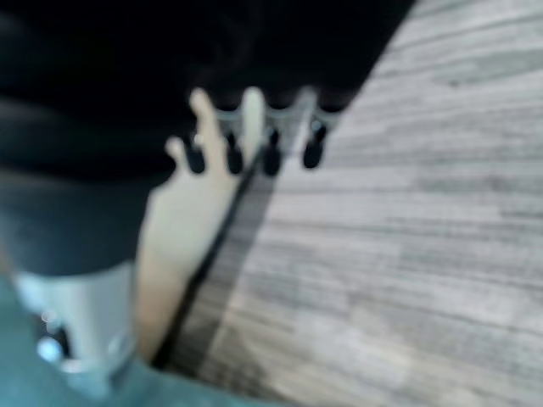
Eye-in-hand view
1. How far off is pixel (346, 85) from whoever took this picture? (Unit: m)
0.083 metres.
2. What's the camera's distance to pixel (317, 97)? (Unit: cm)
9.0 centimetres.
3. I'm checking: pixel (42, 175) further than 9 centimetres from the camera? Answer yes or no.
No.
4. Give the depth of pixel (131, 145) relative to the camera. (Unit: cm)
6.4 centimetres.
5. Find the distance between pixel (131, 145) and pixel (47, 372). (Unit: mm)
231 millimetres.
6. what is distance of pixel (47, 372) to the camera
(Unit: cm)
20.1 centimetres.
